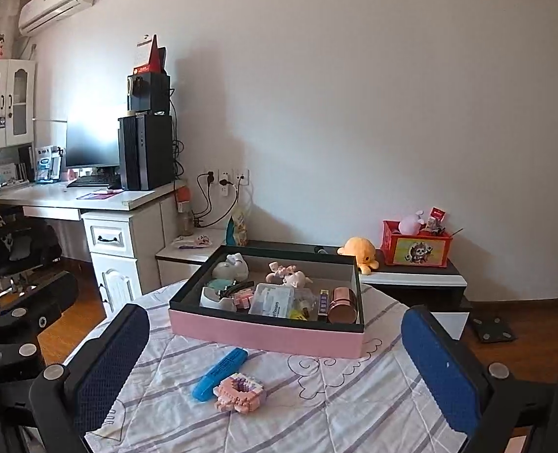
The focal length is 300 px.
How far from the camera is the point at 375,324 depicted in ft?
1.51

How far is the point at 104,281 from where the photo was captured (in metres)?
1.31

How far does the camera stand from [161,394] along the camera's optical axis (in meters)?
0.31

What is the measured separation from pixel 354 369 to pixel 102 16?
2362 millimetres

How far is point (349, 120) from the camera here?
1449 millimetres

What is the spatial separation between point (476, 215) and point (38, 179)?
3.02m

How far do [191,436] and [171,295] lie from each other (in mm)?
314

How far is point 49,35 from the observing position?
1.53m

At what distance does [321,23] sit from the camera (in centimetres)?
132.0

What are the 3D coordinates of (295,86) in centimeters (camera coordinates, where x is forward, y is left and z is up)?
(144.0, -8.8, 71.9)

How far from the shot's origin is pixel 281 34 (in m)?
1.37

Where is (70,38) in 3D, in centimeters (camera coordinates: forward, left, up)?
(151.9, 154.7, 139.9)

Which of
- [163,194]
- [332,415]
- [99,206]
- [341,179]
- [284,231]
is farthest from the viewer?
[284,231]

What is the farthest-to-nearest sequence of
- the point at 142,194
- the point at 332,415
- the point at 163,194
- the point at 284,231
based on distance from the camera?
the point at 284,231, the point at 163,194, the point at 142,194, the point at 332,415

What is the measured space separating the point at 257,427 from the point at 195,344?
0.565 feet

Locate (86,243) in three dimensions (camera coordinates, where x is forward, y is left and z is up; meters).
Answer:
(1.999, 1.488, -0.140)

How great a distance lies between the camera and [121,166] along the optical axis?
1.33 metres

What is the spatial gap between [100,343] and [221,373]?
0.31m

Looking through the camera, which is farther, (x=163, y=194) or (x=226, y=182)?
(x=226, y=182)

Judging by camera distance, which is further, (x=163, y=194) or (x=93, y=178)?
(x=93, y=178)

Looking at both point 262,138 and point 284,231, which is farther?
point 284,231

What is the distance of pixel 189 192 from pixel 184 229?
207 mm

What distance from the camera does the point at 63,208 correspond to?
1.22m
